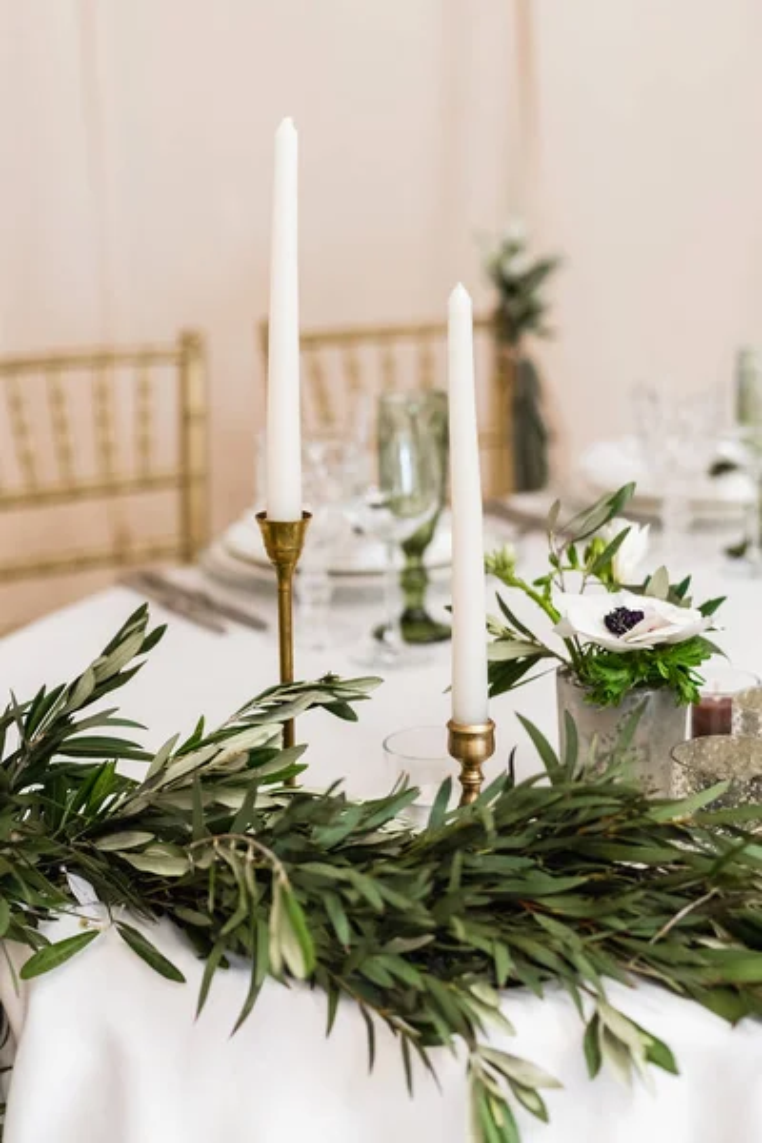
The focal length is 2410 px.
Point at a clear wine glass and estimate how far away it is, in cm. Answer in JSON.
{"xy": [397, 511], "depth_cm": 190.4}
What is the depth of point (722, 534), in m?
2.272
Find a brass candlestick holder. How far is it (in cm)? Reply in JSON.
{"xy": [284, 568], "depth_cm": 140.6}
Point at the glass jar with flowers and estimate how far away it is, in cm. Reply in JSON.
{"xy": [606, 641], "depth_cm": 142.4}
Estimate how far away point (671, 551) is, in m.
2.193
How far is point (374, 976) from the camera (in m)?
1.200
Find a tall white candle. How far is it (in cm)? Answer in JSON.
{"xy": [467, 526], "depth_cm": 131.2}
